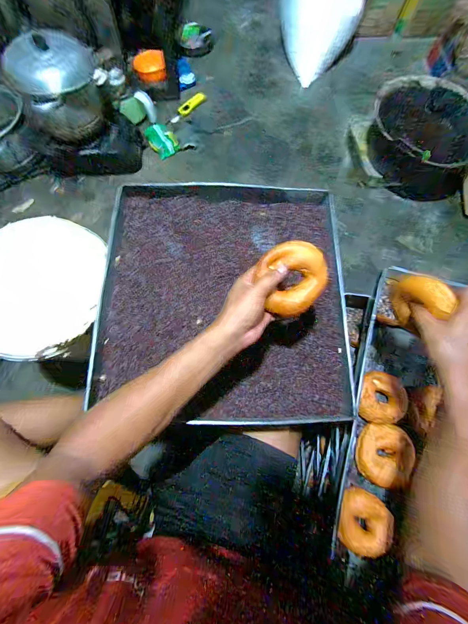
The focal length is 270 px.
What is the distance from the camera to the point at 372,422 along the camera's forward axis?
50.9 centimetres

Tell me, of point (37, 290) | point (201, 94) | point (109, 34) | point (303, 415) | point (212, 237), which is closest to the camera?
point (303, 415)

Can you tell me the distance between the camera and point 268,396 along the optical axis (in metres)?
0.492

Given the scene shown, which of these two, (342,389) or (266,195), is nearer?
(342,389)

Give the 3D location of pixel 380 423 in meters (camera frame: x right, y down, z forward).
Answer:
(0.273, 0.208, 0.505)

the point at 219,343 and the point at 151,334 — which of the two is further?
the point at 151,334

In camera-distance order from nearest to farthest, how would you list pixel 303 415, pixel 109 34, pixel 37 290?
1. pixel 303 415
2. pixel 37 290
3. pixel 109 34

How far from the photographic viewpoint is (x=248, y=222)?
24.05 inches

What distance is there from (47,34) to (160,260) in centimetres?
82.4

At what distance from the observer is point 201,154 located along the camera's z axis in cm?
122.0

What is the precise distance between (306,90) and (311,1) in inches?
22.36

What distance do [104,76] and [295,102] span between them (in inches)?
34.46

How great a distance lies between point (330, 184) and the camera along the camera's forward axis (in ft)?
4.029

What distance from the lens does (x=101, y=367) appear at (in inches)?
19.22

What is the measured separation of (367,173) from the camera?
3.790ft

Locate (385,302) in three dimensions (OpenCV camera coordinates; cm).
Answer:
(31.6, -2.0, 56.2)

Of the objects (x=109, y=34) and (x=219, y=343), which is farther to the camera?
(x=109, y=34)

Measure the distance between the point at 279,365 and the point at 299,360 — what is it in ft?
0.129

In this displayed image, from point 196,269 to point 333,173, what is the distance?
3.320 ft

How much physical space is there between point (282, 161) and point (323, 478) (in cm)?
128.9

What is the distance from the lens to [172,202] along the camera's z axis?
1.987ft

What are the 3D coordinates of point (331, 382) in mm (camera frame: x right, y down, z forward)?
(179, 130, 500)

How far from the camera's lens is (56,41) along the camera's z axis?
79.7 cm
